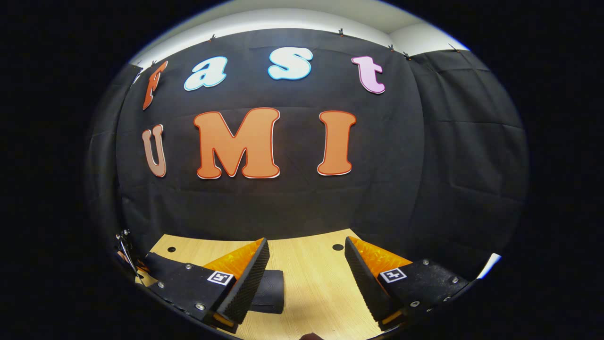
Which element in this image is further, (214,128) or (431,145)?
(431,145)

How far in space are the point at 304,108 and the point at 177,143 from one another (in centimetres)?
54.8

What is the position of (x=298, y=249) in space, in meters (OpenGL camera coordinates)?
(-0.023, -0.388, -0.613)

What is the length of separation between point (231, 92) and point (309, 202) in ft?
2.00

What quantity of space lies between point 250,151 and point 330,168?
12.91 inches

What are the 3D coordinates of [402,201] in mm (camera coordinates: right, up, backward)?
(597, -186, -755)

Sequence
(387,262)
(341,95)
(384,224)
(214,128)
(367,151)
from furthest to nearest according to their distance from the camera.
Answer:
(384,224)
(367,151)
(341,95)
(214,128)
(387,262)

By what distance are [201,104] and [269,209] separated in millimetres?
580

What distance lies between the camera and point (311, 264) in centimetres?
50.8

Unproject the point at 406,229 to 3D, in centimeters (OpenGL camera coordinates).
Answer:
(65.8, -39.7, -73.5)

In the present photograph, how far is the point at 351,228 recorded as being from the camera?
788mm

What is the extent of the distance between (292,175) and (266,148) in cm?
15.9

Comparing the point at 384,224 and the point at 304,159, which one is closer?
the point at 304,159

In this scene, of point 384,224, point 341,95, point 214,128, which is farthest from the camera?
point 384,224

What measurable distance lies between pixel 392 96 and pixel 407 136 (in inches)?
10.38

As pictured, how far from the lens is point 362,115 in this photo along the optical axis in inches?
23.13

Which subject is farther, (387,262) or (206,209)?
(206,209)

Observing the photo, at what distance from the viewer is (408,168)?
0.72 m

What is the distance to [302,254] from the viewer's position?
57.5 centimetres

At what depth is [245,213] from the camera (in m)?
0.60

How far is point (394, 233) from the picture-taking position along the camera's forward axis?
778mm

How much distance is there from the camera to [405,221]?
0.75 meters

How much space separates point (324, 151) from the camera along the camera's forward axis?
59.4 centimetres
